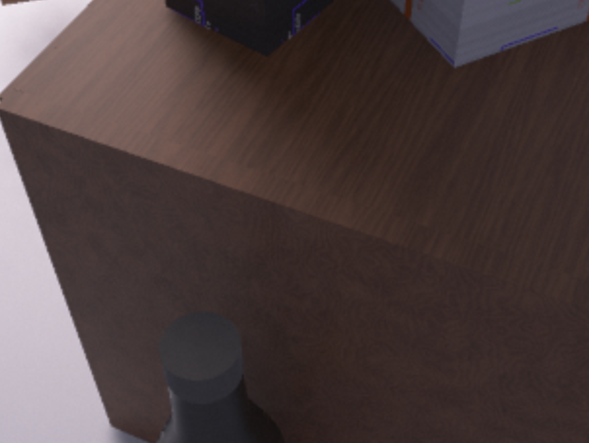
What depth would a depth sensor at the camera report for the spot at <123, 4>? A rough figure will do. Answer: 40cm.
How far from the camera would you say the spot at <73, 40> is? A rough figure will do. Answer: Roughly 39cm.
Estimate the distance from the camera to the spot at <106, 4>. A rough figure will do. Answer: I'd say 41cm.
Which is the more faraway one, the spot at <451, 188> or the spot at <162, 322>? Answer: The spot at <162, 322> is further away.
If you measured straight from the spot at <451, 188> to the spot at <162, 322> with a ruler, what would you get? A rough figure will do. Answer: Estimated: 17cm.
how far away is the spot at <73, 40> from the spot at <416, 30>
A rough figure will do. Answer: Somewhere around 15cm.
